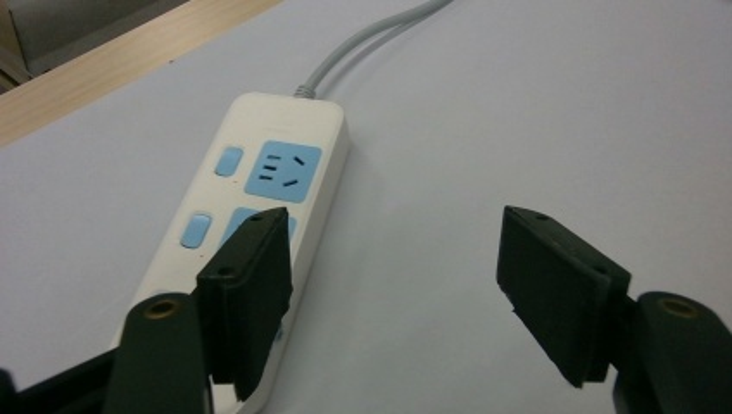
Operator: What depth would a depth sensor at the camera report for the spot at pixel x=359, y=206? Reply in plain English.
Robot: Looks like 8.5 inches.
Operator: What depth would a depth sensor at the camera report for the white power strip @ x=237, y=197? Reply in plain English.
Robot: Looks like 7.6 inches.
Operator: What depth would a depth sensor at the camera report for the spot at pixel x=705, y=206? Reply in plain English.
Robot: Looks like 7.7 inches.
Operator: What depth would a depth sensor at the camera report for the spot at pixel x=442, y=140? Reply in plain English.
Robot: Looks like 9.1 inches.
